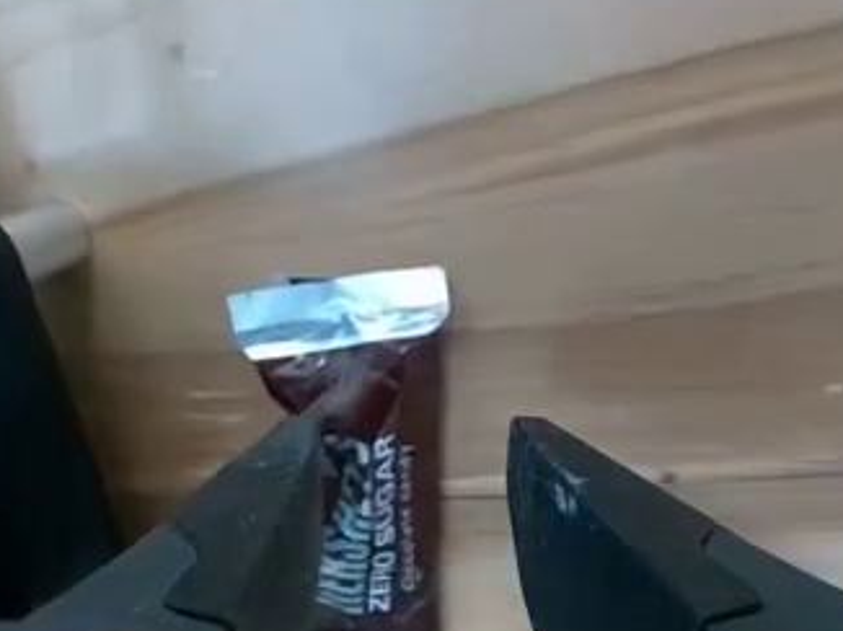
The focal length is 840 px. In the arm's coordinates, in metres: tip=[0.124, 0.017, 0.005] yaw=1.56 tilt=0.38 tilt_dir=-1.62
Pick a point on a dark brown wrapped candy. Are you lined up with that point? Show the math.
Dark brown wrapped candy: pixel (358, 464)
Going straight down, the gripper lands at: (465, 395)
Offset right in the image ≈ -0.013 m
Offset up in the image ≈ -0.009 m
Image right, in the arm's axes = (cos(yaw), sin(yaw)) = (cos(1.56), sin(1.56)) = (0.011, 1.000)
Image up, in the arm's axes = (-sin(yaw), cos(yaw)) = (-1.000, 0.011)
Move = offset right × image right + offset up × image up = -0.013 × (0.011, 1.000) + (-0.009) × (-1.000, 0.011) = (0.009, -0.013) m
Target = tip + move = (0.124, 0.017) + (0.009, -0.013) = (0.133, 0.004) m
Length of the move = √(0.009² + (-0.013)²) = 0.016 m
Lined up (within 0.02 m)? 0.016 < 0.02, so yes
